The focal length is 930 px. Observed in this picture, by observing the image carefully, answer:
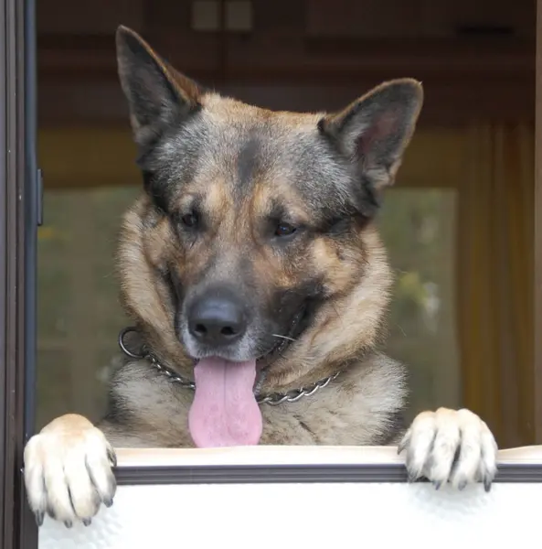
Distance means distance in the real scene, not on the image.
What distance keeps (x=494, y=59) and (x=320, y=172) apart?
10.00 feet

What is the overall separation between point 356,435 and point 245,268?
0.60 metres

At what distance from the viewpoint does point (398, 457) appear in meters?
1.89

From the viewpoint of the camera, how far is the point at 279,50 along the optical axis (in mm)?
5359

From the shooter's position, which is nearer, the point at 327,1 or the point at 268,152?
the point at 268,152

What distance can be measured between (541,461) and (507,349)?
13.9ft

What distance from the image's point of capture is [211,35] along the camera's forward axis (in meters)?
5.30

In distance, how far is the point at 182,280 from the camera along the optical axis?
8.37 feet

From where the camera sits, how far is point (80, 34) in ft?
16.9

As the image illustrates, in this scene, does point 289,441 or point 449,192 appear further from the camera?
point 449,192

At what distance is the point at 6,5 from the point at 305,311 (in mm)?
1196

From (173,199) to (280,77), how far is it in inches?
120

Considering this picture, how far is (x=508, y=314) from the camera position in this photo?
5992 millimetres

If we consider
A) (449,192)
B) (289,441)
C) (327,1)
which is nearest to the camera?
(289,441)

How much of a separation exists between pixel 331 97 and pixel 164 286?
3155 millimetres

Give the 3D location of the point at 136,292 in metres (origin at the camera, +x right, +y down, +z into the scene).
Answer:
(-0.41, 0.05, 2.82)

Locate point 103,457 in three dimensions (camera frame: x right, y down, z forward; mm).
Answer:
(-326, 357, 1810)

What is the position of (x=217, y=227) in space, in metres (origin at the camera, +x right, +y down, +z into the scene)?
(-0.15, -0.13, 2.55)

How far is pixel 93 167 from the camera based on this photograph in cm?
605

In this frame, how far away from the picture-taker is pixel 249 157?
106 inches

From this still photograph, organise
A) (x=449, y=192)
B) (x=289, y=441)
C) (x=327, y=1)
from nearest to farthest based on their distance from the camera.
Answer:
(x=289, y=441) → (x=327, y=1) → (x=449, y=192)

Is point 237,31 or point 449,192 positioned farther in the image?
point 449,192

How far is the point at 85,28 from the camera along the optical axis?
5.11m
